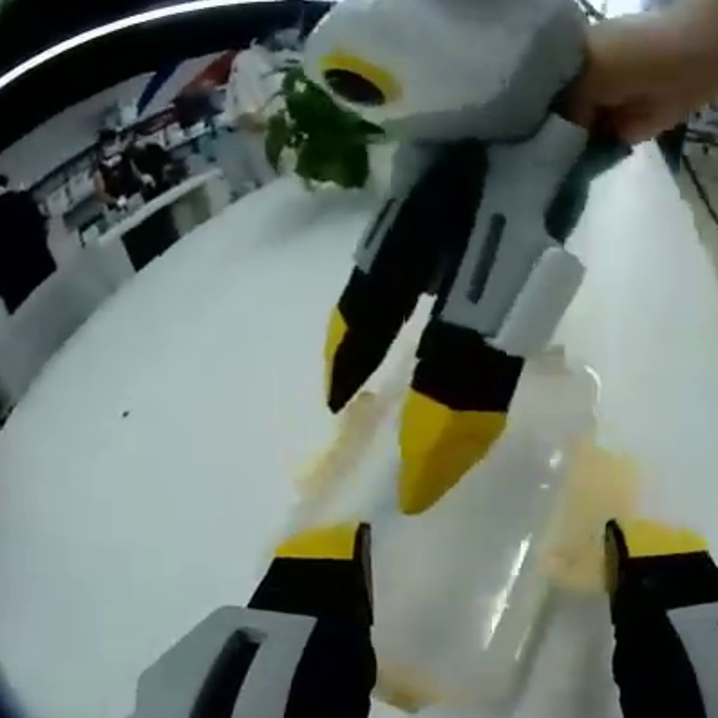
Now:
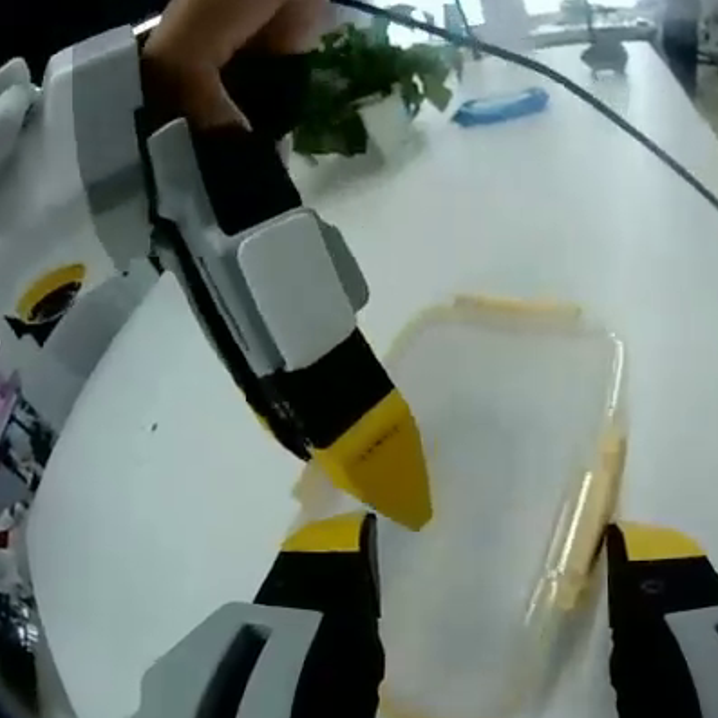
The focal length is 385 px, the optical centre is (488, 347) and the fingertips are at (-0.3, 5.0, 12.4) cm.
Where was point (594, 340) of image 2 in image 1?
[575, 378]
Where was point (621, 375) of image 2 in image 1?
[597, 409]
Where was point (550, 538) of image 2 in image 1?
[531, 539]
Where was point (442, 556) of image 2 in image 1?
[433, 546]
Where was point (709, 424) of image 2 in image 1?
[669, 458]
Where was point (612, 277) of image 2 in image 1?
[591, 329]
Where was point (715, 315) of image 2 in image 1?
[678, 370]
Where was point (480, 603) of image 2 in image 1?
[467, 591]
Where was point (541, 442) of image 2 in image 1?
[524, 459]
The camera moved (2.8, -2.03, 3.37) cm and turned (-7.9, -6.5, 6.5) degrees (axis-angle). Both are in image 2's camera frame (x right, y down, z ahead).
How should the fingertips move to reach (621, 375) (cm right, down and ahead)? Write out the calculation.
In image 1: (597, 409)
Lens distortion: small
With the camera's turn undone = (597, 409) rotated by (7.9, 6.5, -6.5) degrees = (648, 341)
Disparity in y = 341 - 375 = -34 px
Pixels from centre = 341 - 347 = -6 px
Depth = (focal length · move down - pixels from centre · move ahead) / disparity = (385 · (-2.03) - (-6) · 3.37) / (-34) = (-781.55 - (-20.22)) / (-34) = -761.33 / (-34) = 22.4 cm
Right of the camera ≈ 8.1 cm
Down from the camera ≈ 1.7 cm
From the fingertips = (right, down, depth) - fingertips = (8.1, 1.7, 22.4) - (-0.3, 5.0, 12.4) = (8.4, -3.3, 10.0) cm
Between the fingers? no
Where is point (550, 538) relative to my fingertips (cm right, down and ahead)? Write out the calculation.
In image 1: (531, 539)
Lens distortion: significant, but it mostly cancels in the depth
With the camera's turn undone = (531, 539) rotated by (7.9, 6.5, -6.5) degrees = (590, 472)
Disparity in y = 472 - 538 = -66 px
Pixels from centre = 472 - 347 = 125 px
Depth = (focal length · move down - pixels from centre · move ahead) / disparity = (385 · (-2.03) - 125 · 3.37) / (-66) = (-781.55 - 421.25) / (-66) = -1202.8 / (-66) = 18.2 cm
Right of the camera ≈ 3.2 cm
Down from the camera ≈ 10.0 cm
From the fingertips = (right, down, depth) - fingertips = (3.2, 10.0, 18.2) - (-0.3, 5.0, 12.4) = (3.5, 5.0, 5.8) cm
Between the fingers? no
